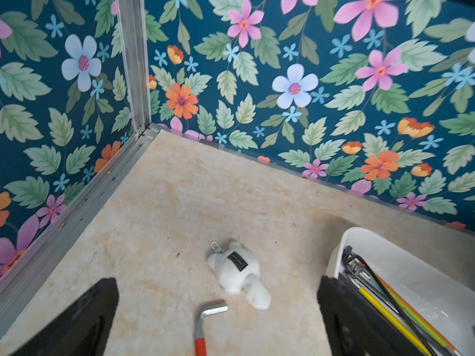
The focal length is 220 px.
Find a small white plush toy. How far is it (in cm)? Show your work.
Position in the image: (235, 266)
Opposite edges: (222, 286), (258, 264)
Span in the image = √((258 - 222)² + (286 - 264)²) = 42 px
Real span ≈ 6.4 cm
Distance = focal length · real span / span in the image = 220 · 6.4 / 42 = 33.5 cm
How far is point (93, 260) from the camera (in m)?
0.338
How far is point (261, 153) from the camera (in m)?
0.571
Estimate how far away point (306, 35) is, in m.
0.389
